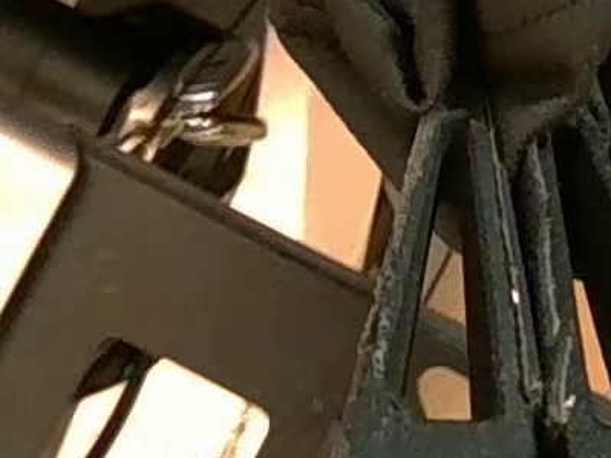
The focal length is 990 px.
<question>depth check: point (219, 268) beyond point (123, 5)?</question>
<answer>no</answer>
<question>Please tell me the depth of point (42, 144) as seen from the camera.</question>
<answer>27.2 cm</answer>
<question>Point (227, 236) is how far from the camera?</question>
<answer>26.9 cm</answer>
